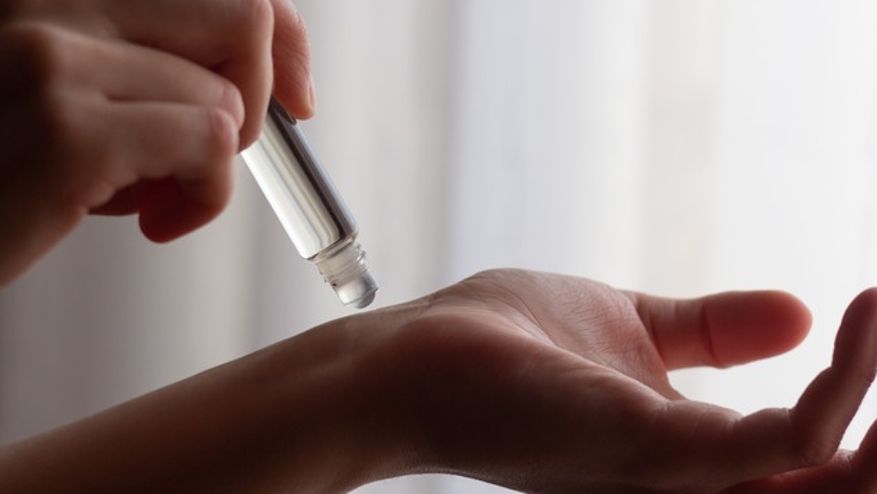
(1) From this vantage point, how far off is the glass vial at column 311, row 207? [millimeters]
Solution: It's 431mm away.
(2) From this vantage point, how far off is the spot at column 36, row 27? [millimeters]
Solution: It's 336mm away.
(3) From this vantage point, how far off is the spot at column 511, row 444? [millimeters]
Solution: It's 379mm away.
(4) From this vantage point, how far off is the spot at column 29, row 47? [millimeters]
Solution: It's 333mm away.
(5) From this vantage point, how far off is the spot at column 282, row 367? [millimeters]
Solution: It's 439mm away.
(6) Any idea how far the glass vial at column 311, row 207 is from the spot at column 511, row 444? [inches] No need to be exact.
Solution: Approximately 4in.
